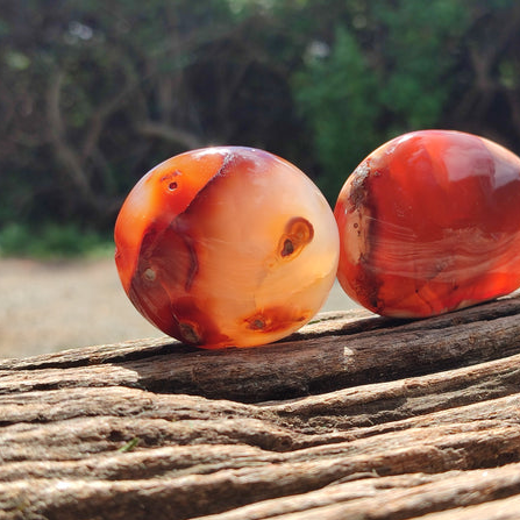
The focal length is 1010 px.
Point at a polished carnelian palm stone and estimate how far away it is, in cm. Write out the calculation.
Location: (226, 247)
Opposite edges: (114, 237), (337, 256)
Size in pixels = √((337 - 114)² + (256 - 237)²) = 224 px
Actual size ≈ 5.7 cm
Depth = focal length × actual size / size in pixels = 1010 × 5.7 / 224 = 25.7 cm
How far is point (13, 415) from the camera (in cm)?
24.0
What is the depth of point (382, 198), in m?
0.283
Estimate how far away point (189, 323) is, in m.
0.262
